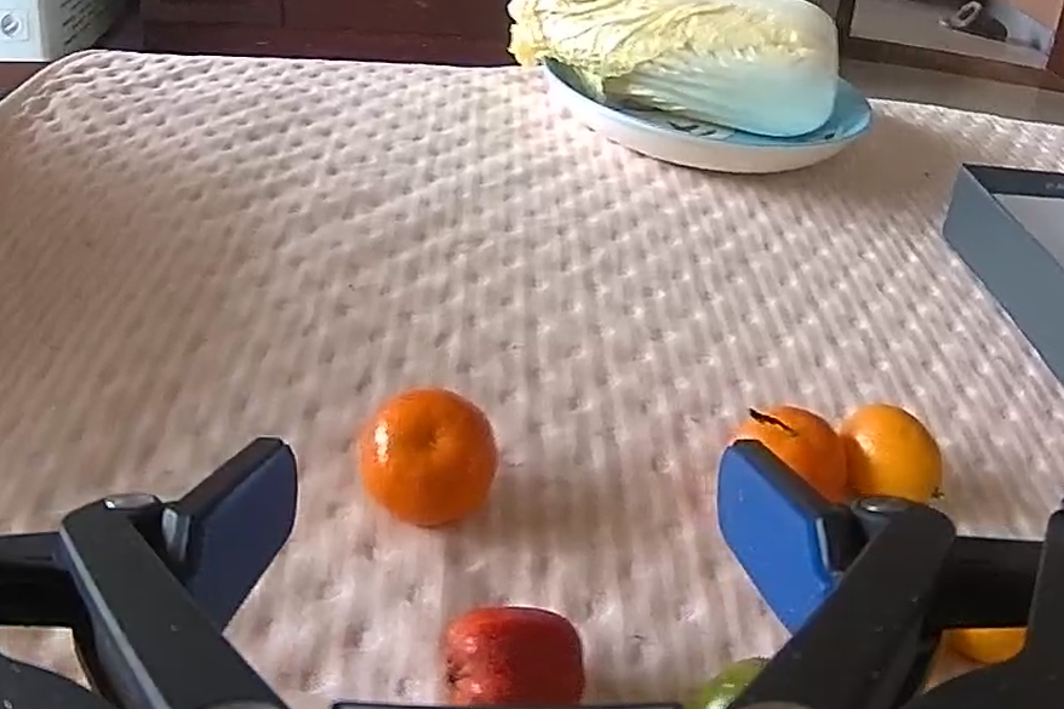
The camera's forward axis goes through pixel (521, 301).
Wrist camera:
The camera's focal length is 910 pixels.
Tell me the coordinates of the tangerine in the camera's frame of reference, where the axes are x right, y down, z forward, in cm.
(-2.3, 5.8, 24.6)
